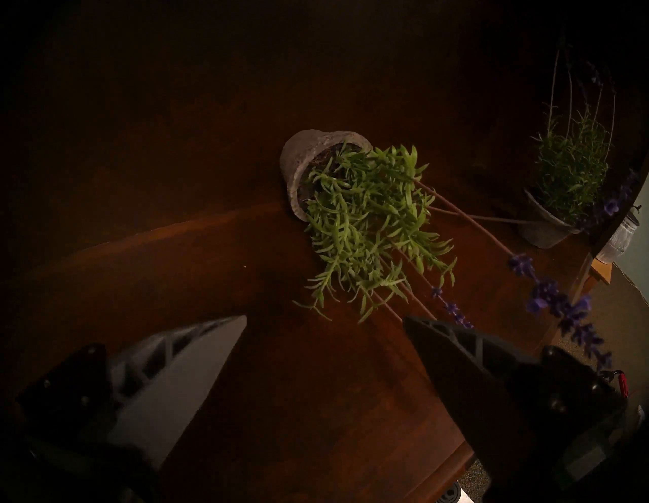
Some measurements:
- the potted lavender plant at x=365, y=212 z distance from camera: 18.9 cm.
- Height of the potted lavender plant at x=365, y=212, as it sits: 10.1 cm.
